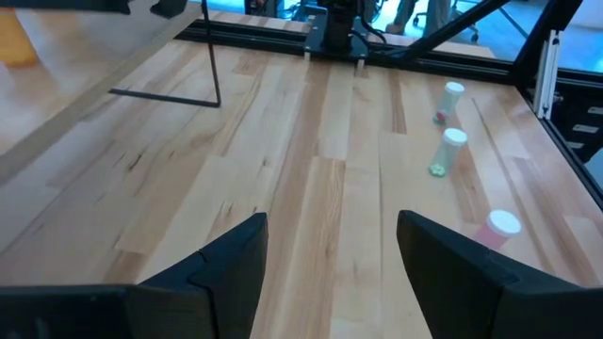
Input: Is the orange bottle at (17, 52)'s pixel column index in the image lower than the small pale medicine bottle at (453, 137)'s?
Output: yes
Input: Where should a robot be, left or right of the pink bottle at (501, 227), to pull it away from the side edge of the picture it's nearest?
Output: left
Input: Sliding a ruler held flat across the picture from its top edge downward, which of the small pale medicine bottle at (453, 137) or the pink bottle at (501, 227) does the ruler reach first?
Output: the small pale medicine bottle
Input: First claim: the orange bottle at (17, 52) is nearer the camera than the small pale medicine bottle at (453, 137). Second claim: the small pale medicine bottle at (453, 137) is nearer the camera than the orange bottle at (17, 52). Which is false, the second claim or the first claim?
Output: the second claim
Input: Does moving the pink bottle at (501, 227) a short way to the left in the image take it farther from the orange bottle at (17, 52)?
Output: no
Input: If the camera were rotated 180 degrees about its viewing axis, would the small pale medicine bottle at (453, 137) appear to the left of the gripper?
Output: yes
